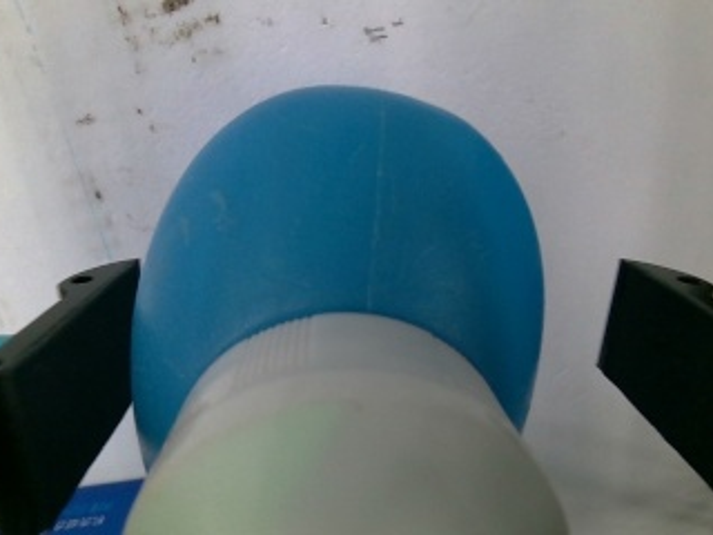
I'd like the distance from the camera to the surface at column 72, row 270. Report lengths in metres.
around 0.219 metres
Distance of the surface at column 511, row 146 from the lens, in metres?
around 0.217 metres
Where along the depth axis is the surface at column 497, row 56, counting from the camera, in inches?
around 8.1 inches
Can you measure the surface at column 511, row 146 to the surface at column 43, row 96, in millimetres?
around 202 millimetres
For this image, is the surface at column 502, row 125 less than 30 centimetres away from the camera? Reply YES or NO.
YES
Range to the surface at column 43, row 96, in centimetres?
around 19.6 centimetres
